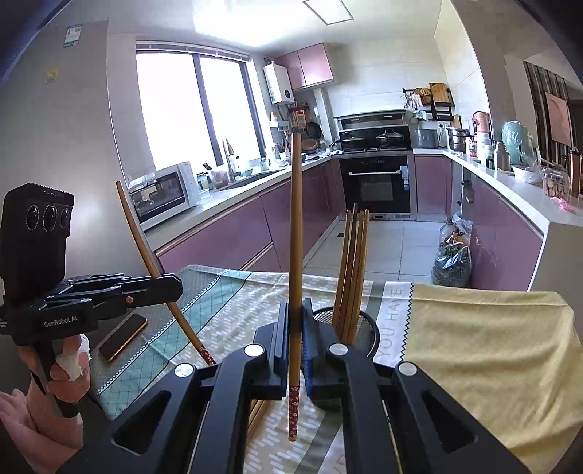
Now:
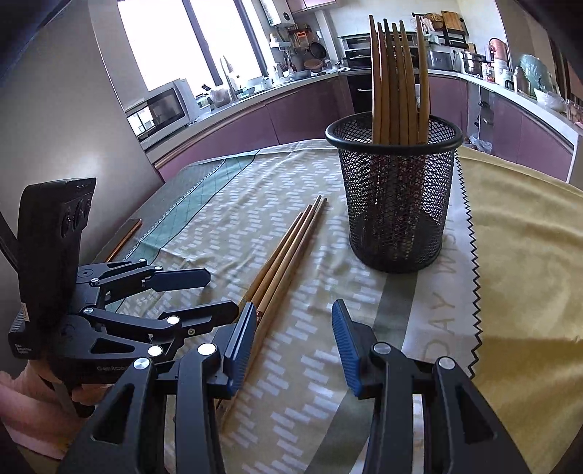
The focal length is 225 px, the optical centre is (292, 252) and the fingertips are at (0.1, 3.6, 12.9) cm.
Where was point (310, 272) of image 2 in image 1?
[278, 405]
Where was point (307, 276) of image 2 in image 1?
[276, 407]
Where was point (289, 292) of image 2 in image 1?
[264, 416]
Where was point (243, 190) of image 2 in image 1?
[234, 321]
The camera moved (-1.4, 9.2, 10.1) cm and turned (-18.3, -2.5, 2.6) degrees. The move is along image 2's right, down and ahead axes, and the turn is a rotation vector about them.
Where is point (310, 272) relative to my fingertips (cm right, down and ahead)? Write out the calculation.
In image 1: (278, 405)
Lens distortion: too large to triangulate
Depth ≈ 17.7 cm
Right of the camera = (x - centre x) × depth / focal length = (310 - 292) × 17.7 / 225 = 1.4 cm
Down from the camera = (y - centre y) × depth / focal length = (272 - 252) × 17.7 / 225 = 1.6 cm
Offset = (right, down, depth) - fingertips = (1.4, 1.6, 17.7) - (0.1, 3.6, 12.9) = (1.3, -2.0, 4.8) cm
If I closed now, would that point be between the fingertips? no
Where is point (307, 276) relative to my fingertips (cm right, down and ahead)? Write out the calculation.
In image 1: (276, 407)
Lens distortion: too large to triangulate
Depth ≈ 17.5 cm
Right of the camera = (x - centre x) × depth / focal length = (307 - 292) × 17.5 / 225 = 1.2 cm
Down from the camera = (y - centre y) × depth / focal length = (276 - 252) × 17.5 / 225 = 1.9 cm
Offset = (right, down, depth) - fingertips = (1.2, 1.9, 17.5) - (0.1, 3.6, 12.9) = (1.1, -1.7, 4.6) cm
If I closed now, would that point be between the fingertips? no
